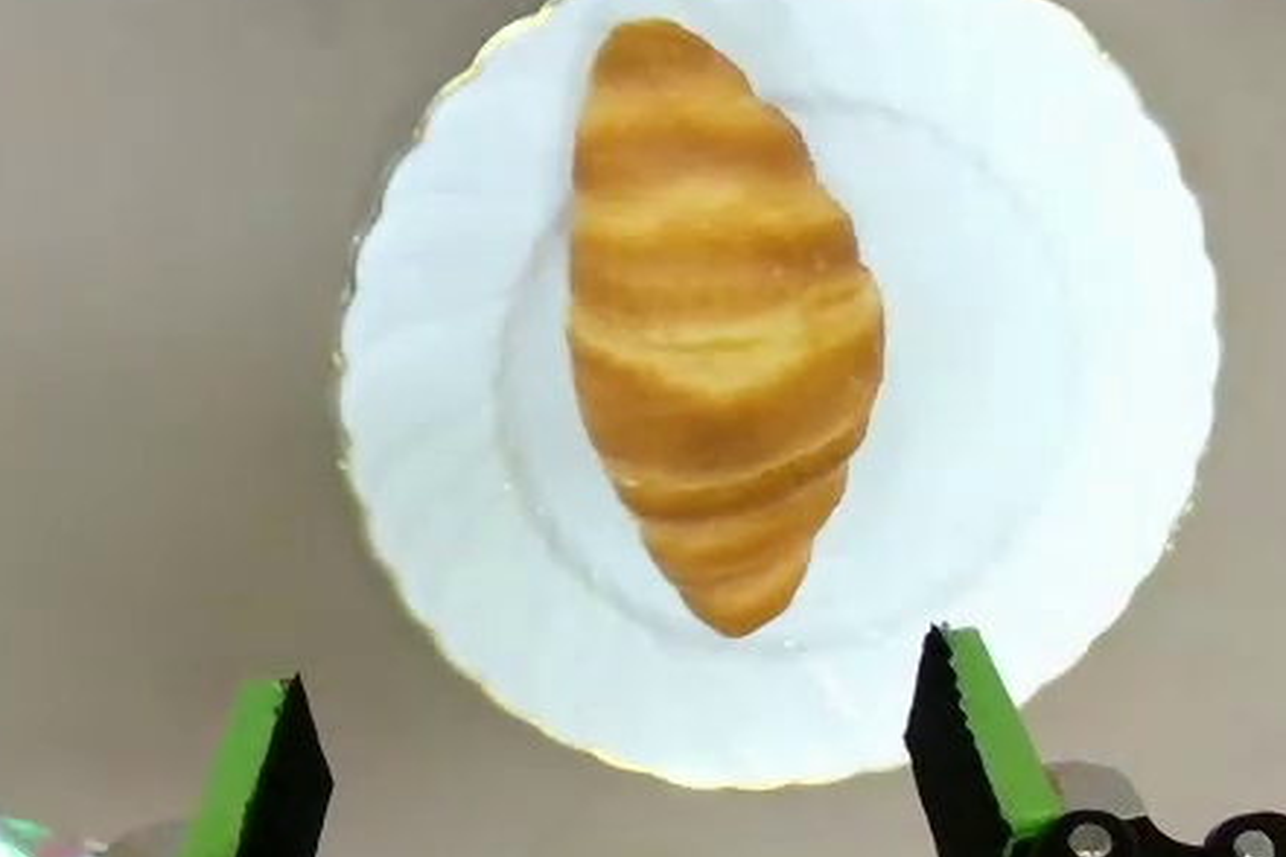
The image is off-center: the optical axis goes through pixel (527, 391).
### where is the bread relative to the camera? answer as x, y, z in centimeters, using x forward, y right, z down.
(20.8, 3.9, -1.5)

